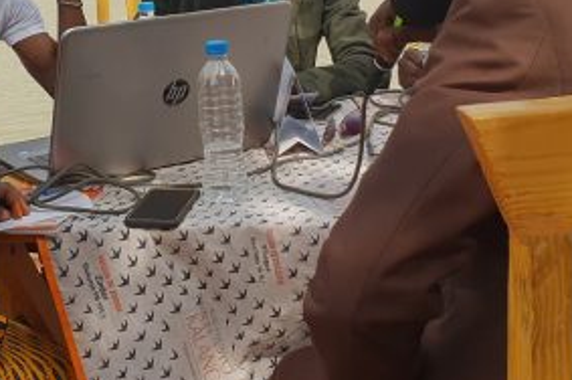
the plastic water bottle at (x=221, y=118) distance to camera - 2199 mm
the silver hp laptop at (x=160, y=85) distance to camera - 2091 mm
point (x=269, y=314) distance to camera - 1970 mm
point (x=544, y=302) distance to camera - 1302 mm
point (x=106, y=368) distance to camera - 1924 mm
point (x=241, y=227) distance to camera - 1935 mm
